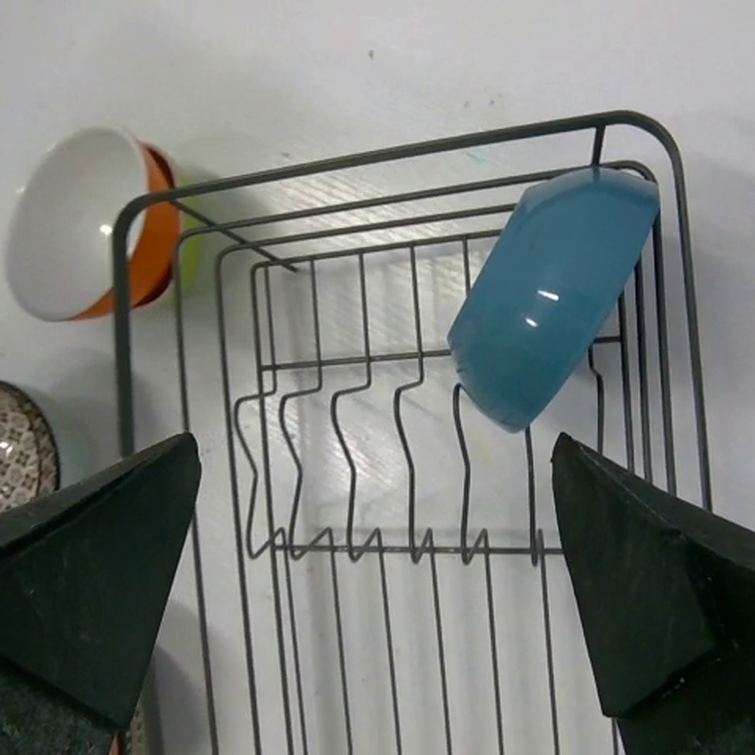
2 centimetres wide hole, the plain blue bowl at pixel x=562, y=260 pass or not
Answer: Nope
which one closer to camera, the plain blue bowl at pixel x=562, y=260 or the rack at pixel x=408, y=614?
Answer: plain blue bowl
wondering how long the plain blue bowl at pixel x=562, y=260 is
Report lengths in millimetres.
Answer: 104
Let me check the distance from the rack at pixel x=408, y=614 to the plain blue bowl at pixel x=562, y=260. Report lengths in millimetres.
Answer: 248
